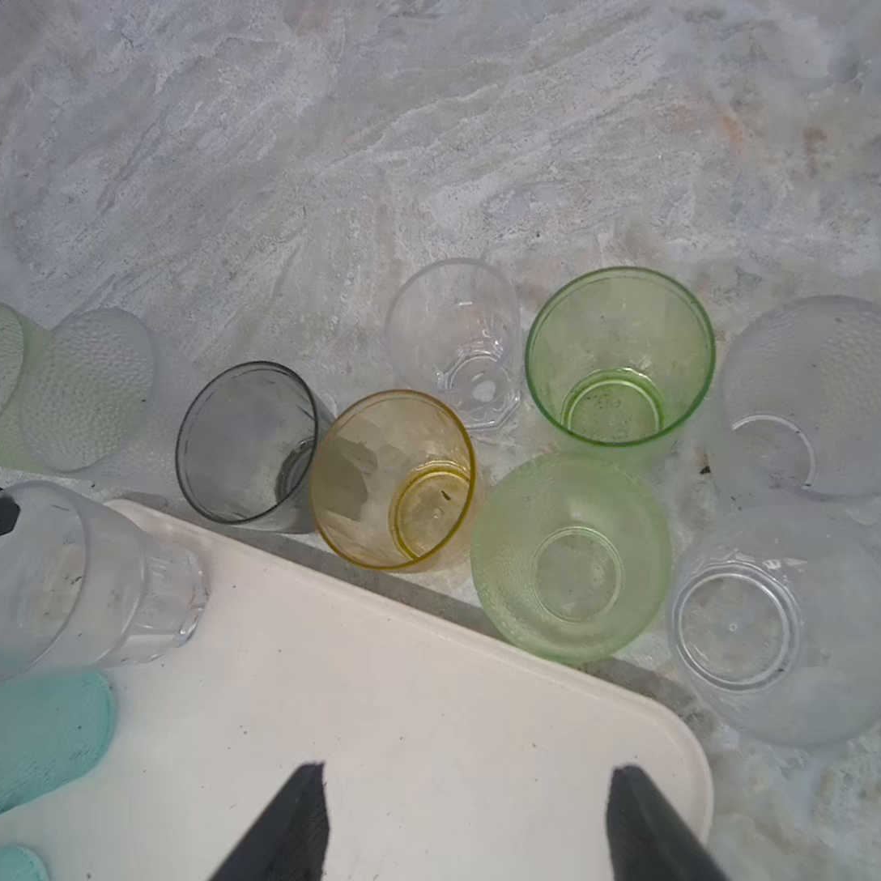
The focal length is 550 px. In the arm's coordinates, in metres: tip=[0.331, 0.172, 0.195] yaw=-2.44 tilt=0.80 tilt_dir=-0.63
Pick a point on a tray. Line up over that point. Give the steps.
Tray: pixel (405, 715)
Spot straight below the gripper: (547, 713)
Error right in the image ≈ -0.072 m
Error up in the image ≈ -0.002 m
Image right, in the arm's axes = (cos(yaw), sin(yaw)) = (cos(-2.44), sin(-2.44)) = (-0.764, -0.645)
Image up, in the arm's axes = (-sin(yaw), cos(yaw)) = (0.645, -0.764)
Move = error right × image right + error up × image up = -0.072 × (-0.764, -0.645) + (-0.002) × (0.645, -0.764) = (0.054, 0.048) m
Goal = tip + move = (0.331, 0.172) + (0.054, 0.048) = (0.385, 0.220) m
Length of the move = √(0.054² + 0.048²) = 0.072 m
Lined up before moving (within 0.02 m)? 0.072 ≥ 0.02, so no
